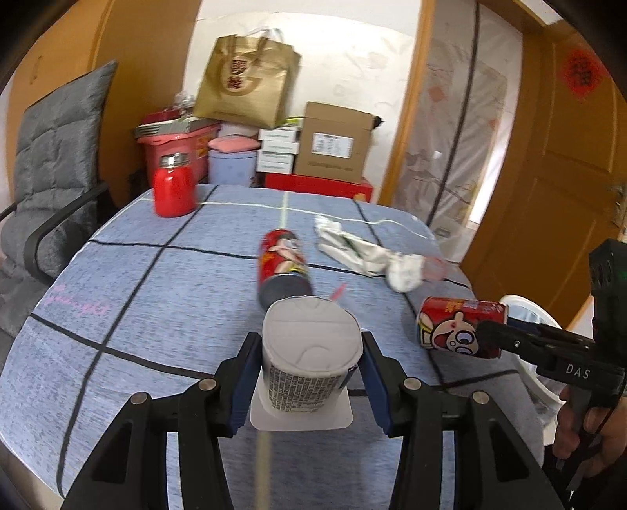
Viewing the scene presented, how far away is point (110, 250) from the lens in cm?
25.1

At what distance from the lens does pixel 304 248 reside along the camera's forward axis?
0.330 metres

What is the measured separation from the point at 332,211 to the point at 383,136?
2.133 feet

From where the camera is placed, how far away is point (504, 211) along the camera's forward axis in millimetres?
1034

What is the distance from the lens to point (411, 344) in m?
0.220

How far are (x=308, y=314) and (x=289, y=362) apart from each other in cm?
2.7

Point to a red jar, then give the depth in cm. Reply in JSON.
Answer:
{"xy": [173, 188], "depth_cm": 32.9}

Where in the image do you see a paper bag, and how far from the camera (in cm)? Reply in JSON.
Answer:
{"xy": [247, 79], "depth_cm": 53.2}

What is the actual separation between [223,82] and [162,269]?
2.159ft

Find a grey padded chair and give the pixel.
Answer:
(51, 177)

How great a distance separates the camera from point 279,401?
11.4 centimetres

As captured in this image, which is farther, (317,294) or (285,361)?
(317,294)

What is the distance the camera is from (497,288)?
1008 millimetres

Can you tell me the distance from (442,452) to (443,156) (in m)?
1.464

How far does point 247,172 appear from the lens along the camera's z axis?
0.770 metres

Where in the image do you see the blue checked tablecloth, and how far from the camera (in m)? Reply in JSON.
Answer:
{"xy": [157, 322], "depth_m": 0.188}

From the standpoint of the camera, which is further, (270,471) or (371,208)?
(371,208)

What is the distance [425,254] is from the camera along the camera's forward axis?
37.7 centimetres

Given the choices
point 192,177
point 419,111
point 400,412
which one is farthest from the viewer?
point 419,111

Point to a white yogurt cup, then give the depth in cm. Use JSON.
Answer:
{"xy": [310, 353], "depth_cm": 9.7}

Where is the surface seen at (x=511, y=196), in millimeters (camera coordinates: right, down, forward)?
(1144, -444, 966)

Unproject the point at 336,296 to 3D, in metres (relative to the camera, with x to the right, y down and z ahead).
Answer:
(0.028, 0.024, 0.262)
